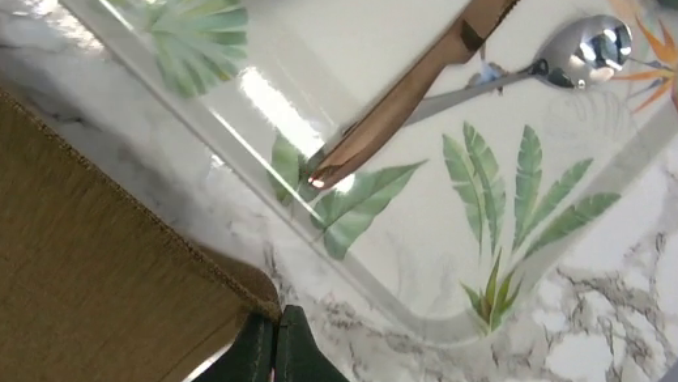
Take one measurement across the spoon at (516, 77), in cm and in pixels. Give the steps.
Actual size ≈ 12.4 cm
Edge pixels: (409, 117), (631, 36)
Apparent size = √((631 − 409)² + (117 − 36)²) = 236 px
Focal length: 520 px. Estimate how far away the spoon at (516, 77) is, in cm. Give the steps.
Depth = focal length × actual size ÷ apparent size = 520 × 12.4 ÷ 236 = 27.3 cm
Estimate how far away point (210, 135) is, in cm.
25.1
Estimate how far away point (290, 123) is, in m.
0.257
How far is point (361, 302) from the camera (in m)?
0.297
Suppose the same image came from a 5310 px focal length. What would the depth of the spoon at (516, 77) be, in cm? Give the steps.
Depth = focal length × actual size ÷ apparent size = 5310 × 12.4 ÷ 236 = 279.0 cm
